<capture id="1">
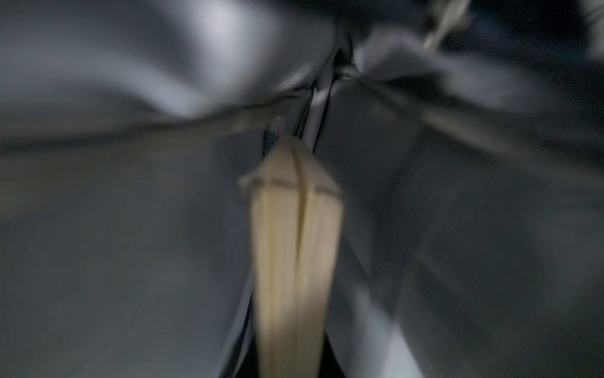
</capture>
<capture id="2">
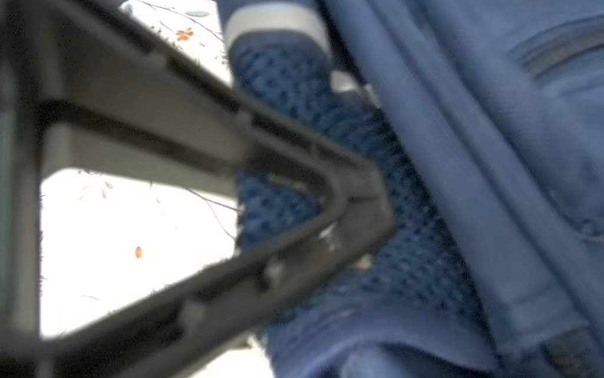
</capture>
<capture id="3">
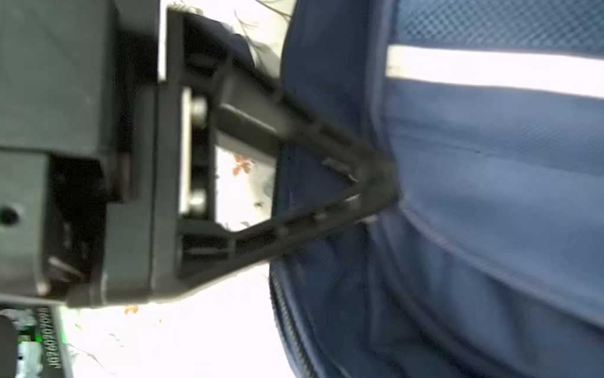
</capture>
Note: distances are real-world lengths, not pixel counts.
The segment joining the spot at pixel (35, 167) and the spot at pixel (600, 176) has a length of 4.5 inches.
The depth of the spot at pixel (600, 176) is 3.3 inches.
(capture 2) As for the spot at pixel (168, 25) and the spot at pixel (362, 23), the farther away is the spot at pixel (168, 25).
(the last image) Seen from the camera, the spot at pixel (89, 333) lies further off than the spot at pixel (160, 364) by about 1.5 inches.
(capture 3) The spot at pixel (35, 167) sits 2.9 inches from the camera.
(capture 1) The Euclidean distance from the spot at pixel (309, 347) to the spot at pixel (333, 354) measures 0.3 inches.
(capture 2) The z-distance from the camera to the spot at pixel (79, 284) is 9.6 inches.
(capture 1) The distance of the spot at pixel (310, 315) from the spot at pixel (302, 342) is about 0.3 inches.
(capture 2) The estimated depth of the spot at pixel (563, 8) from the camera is 4.7 inches.
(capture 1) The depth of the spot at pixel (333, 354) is 2.6 inches.
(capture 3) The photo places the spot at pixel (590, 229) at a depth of 3.2 inches.
